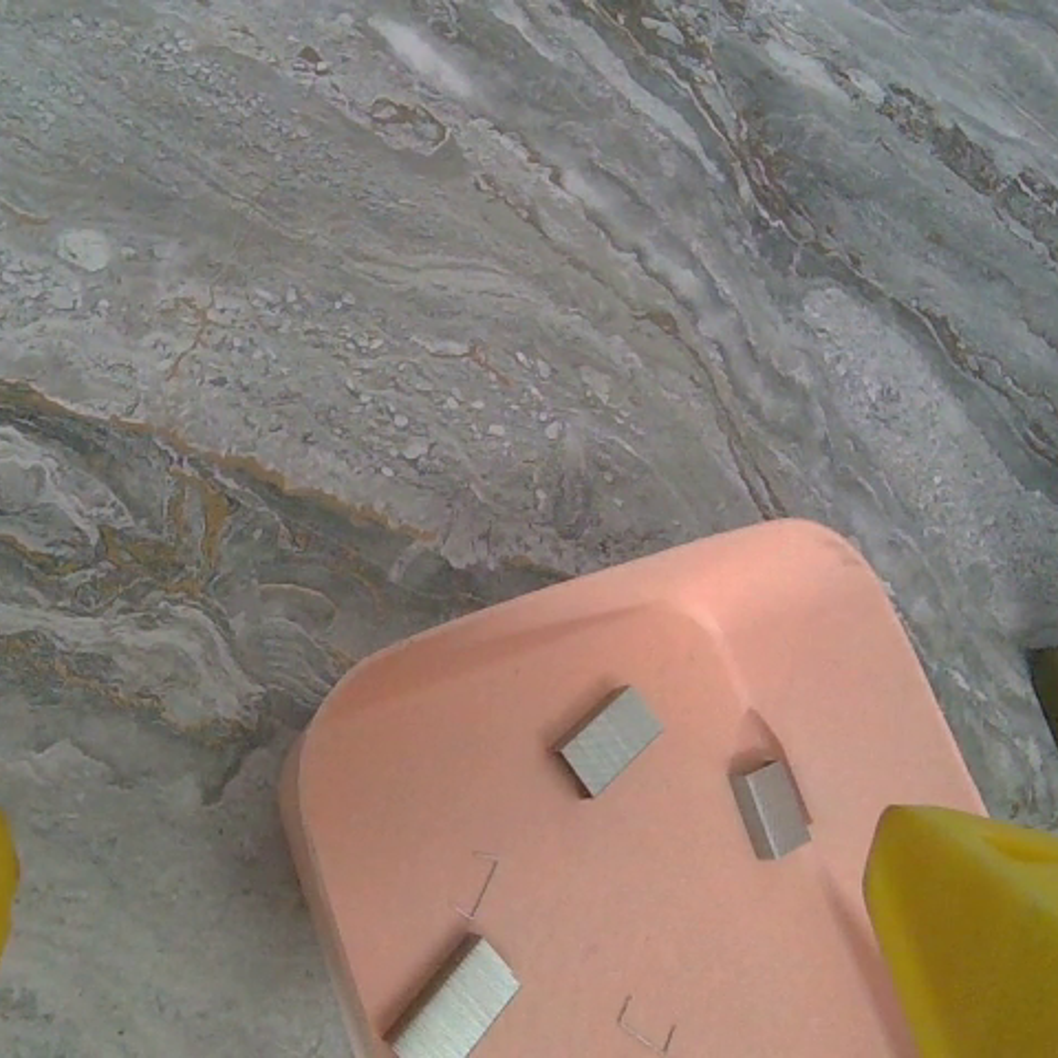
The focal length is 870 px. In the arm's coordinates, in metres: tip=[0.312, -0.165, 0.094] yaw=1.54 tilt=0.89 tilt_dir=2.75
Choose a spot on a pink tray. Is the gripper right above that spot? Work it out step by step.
Pink tray: pixel (812, 638)
Going straight down, the gripper lands at: (276, 860)
Gap right in the image ≈ 0.114 m
Gap up in the image ≈ 0.047 m
Image right, in the arm's axes = (cos(yaw), sin(yaw)) = (cos(1.54), sin(1.54)) = (0.031, 1.000)
Image up, in the arm's axes = (-sin(yaw), cos(yaw)) = (-1.000, 0.031)
Move = gap right × image right + gap up × image up = 0.114 × (0.031, 1.000) + 0.047 × (-1.000, 0.031) = (-0.043, 0.115) m
New position = tip + move = (0.312, -0.165) + (-0.043, 0.115) = (0.269, -0.050) m
Length of the move = √((-0.043)² + 0.115²) = 0.123 m
Lined up (within 0.02 m)? 0.123 ≥ 0.02, so no
